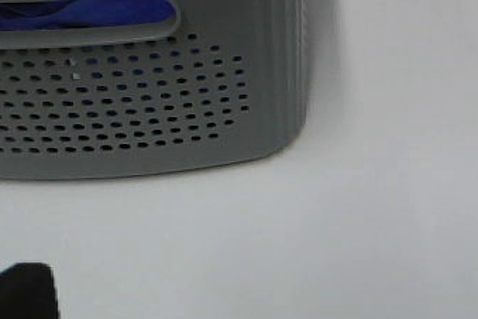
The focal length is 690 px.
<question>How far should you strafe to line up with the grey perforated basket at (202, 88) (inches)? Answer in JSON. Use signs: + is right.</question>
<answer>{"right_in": -2.8}</answer>
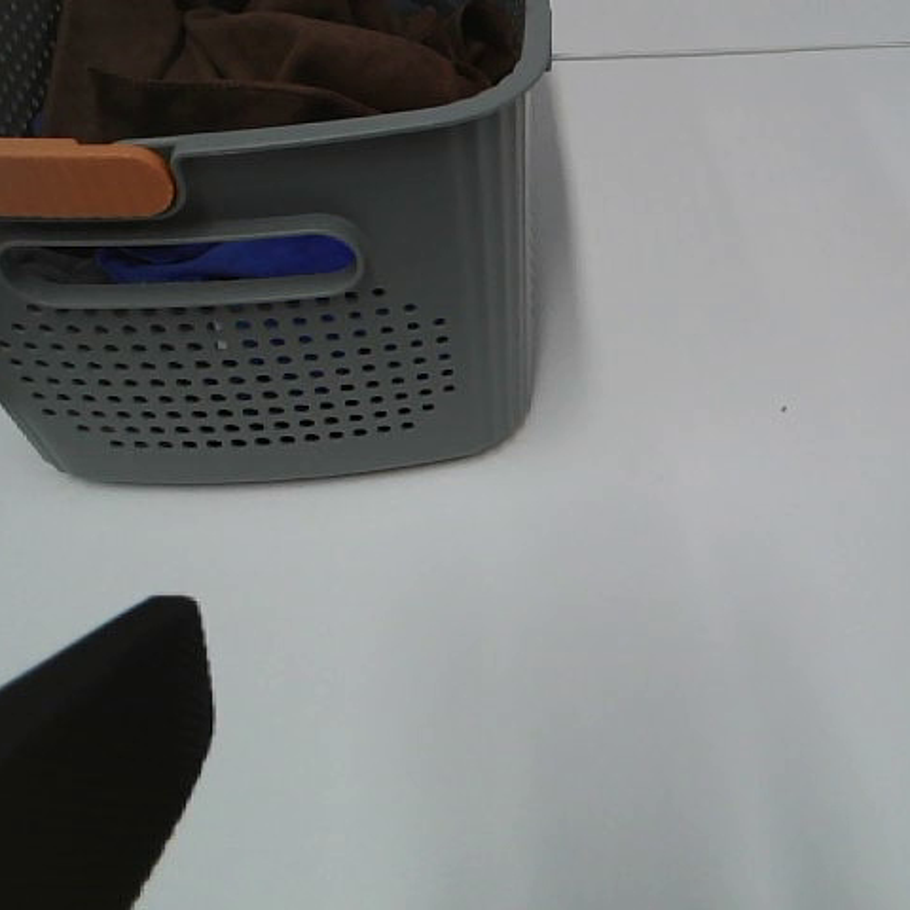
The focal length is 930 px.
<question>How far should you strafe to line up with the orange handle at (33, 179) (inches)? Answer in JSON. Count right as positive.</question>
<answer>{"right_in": -6.5}</answer>
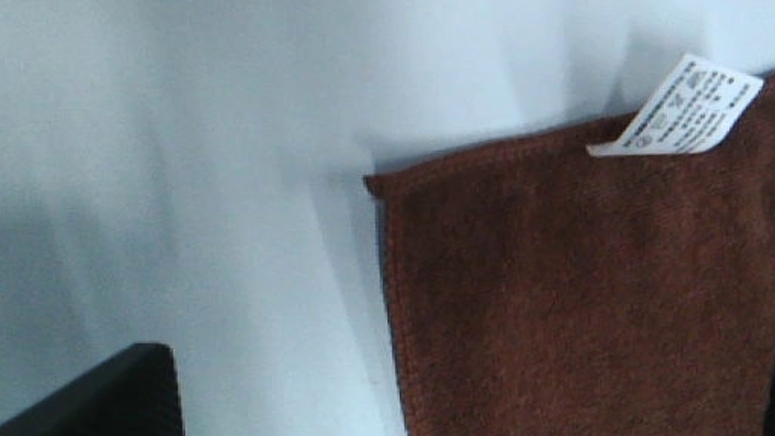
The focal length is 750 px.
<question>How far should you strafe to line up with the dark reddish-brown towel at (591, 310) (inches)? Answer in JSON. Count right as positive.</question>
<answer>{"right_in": 1.2}</answer>
